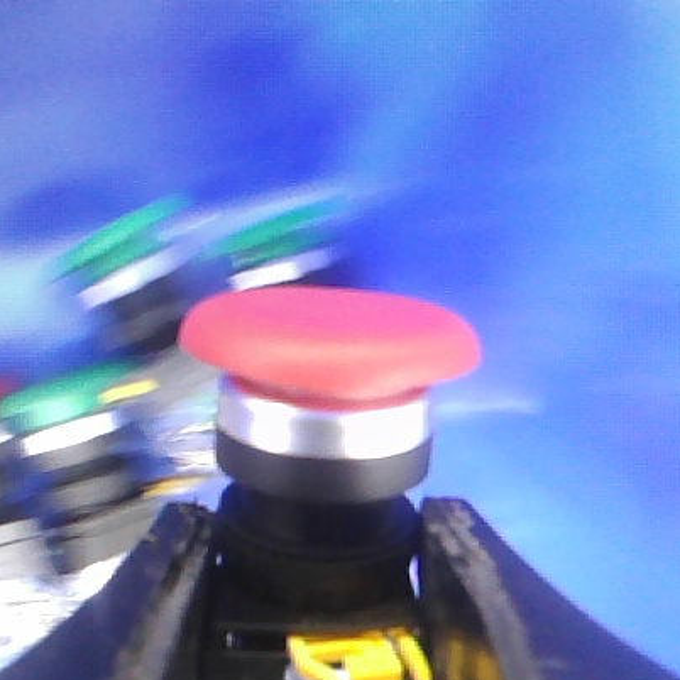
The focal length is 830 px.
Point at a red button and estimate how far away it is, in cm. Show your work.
Position in the image: (303, 342)
Opposite edges: (182, 333), (478, 357)
Apparent size = sqrt((478 - 182)^2 + (357 - 333)^2) = 297 px
True size ≈ 3.5 cm
Distance = focal length * true size / apparent size = 830 * 3.5 / 297 = 9.8 cm
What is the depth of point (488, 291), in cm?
21.0
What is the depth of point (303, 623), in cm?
9.8
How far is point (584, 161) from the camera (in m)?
0.17
